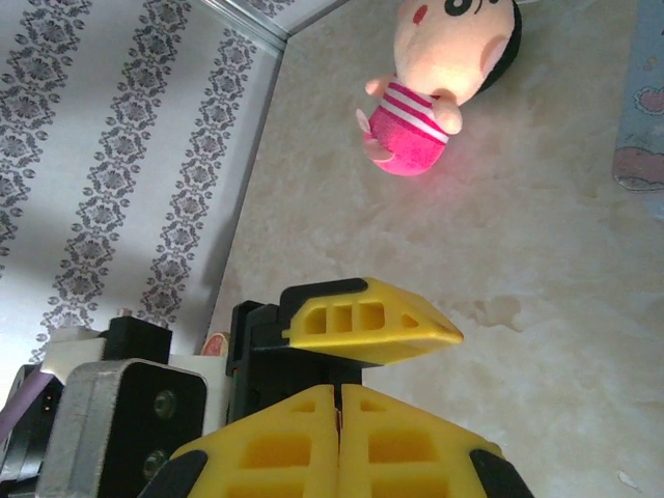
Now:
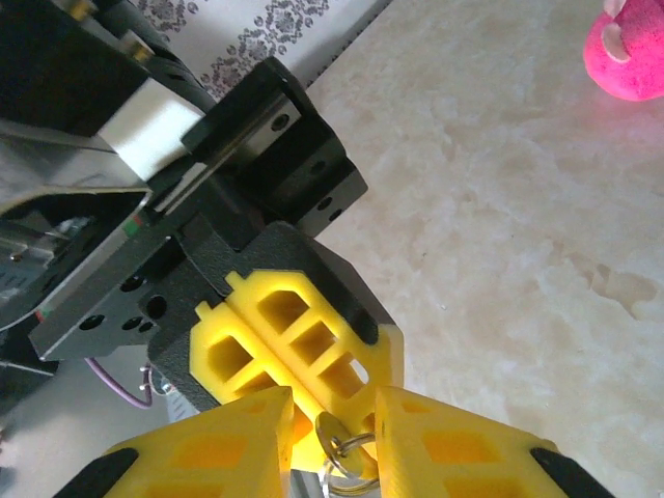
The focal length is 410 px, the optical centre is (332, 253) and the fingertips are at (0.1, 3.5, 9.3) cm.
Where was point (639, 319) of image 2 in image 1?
[522, 330]
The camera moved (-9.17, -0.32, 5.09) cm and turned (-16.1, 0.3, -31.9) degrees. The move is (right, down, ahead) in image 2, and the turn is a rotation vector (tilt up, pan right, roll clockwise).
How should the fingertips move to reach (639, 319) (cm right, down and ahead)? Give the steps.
In image 1: (522, 330)
Lens distortion: small
Corrected for the turn = (522, 330) rotated by (16.1, -0.3, 31.9) degrees = (475, 304)
Disparity in x = 475 − 639 = -164 px
Pixels from centre = 475 − 332 = 143 px
Depth = (focal length × move right − pixels from centre × move ahead) ÷ disparity = (410 × (-9.17) − 143 × 5.09) ÷ (-164) = (-3759.7 − 727.87) ÷ (-164) = -4487.57 ÷ (-164) = 27.4 cm
Right of the camera ≈ 20.9 cm
Down from the camera ≈ 4.5 cm
From the fingertips = (right, down, depth) − fingertips = (20.9, 4.5, 27.4) − (0.1, 3.5, 9.3) = (20.8, 1.0, 18.1) cm
Is that point where the fingertips would close? no
